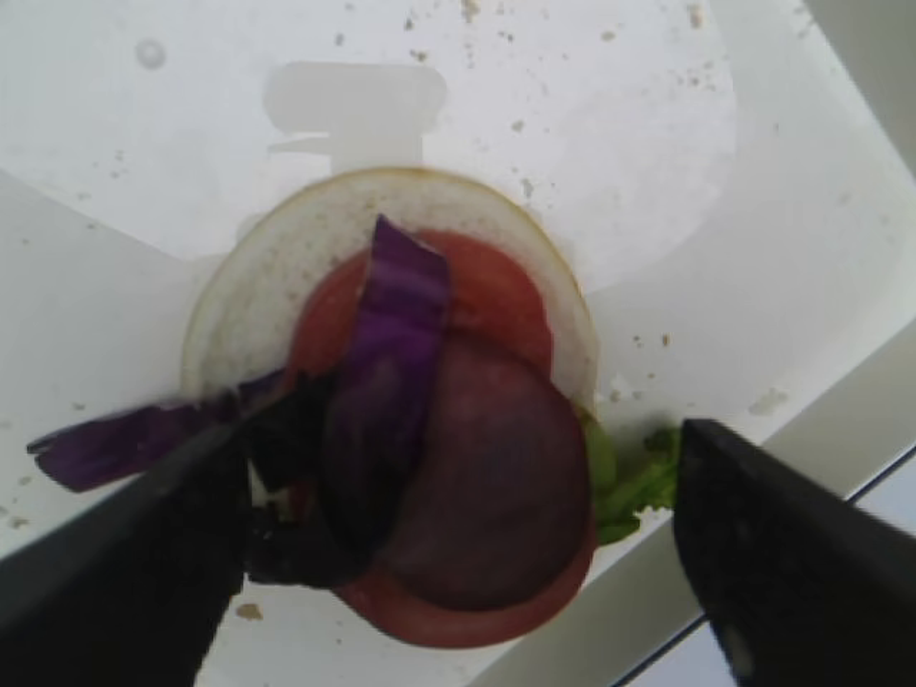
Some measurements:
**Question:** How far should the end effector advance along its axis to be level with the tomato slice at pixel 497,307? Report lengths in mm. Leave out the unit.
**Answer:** 35

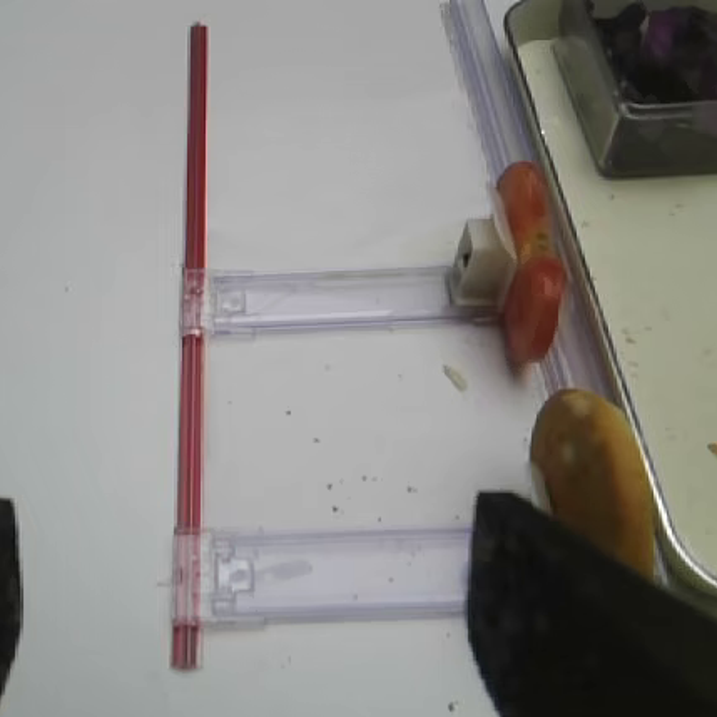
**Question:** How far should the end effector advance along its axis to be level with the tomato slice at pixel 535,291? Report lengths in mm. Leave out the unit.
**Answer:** 224

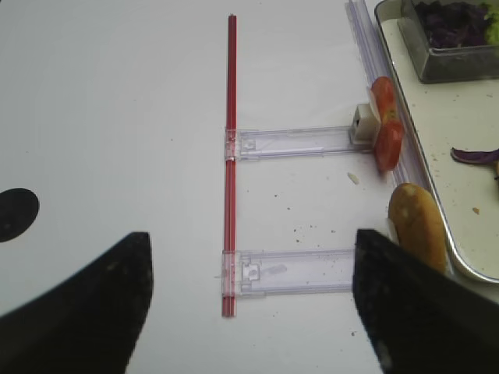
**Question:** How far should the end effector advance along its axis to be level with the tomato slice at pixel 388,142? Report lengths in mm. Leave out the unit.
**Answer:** 223

